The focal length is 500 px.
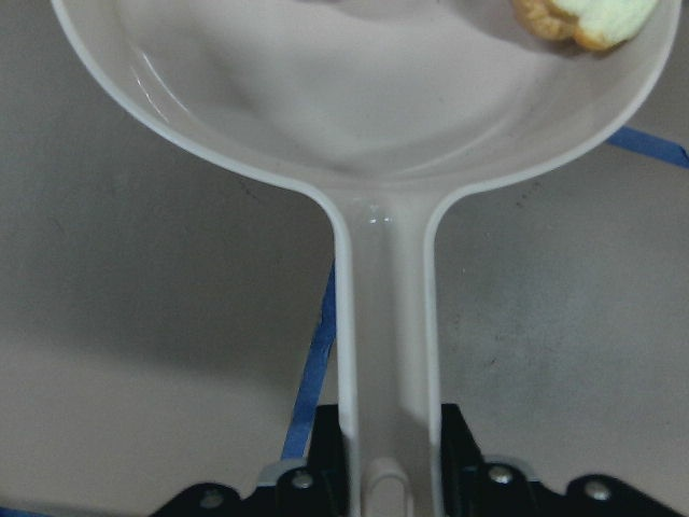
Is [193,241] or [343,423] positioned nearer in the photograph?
[343,423]

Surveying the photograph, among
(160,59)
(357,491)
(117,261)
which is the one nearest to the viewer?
(357,491)

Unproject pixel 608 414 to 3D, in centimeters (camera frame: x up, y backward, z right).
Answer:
(-7.6, -24.8, 13.0)

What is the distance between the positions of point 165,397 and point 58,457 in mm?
53

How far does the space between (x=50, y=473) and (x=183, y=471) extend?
58 mm

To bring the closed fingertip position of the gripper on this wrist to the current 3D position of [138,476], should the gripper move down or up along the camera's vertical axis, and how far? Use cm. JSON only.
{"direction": "down", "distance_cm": 4.0}

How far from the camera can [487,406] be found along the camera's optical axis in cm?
24.0

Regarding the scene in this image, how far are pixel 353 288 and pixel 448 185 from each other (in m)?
0.049

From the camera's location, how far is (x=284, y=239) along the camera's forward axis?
0.221 m

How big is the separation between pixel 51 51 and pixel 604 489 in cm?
24.1

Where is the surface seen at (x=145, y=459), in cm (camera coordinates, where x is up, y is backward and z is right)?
(-8.9, -22.4, -9.0)

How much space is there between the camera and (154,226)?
21.5cm

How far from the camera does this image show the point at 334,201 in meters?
0.149

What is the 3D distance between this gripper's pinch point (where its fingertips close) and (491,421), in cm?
10.1

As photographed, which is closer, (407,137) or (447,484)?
(447,484)

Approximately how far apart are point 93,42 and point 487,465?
171 millimetres

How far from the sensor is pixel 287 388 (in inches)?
8.98

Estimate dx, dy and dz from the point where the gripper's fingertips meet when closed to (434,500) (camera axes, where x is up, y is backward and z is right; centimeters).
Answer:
(-0.6, 2.9, 1.0)

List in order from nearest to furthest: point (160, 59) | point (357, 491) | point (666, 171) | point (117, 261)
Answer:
point (357, 491) → point (160, 59) → point (117, 261) → point (666, 171)

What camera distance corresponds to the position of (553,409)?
24.4 centimetres

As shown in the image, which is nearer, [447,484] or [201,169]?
[447,484]

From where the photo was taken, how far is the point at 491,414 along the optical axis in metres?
0.240

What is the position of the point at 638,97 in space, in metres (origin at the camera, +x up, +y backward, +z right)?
(0.053, -0.162, 0.095)

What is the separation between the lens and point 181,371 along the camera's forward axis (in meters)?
0.222

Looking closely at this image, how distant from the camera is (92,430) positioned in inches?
8.67

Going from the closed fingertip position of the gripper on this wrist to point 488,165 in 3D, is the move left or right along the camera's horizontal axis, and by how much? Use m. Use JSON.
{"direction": "right", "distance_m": 0.040}

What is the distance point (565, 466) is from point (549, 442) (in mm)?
16
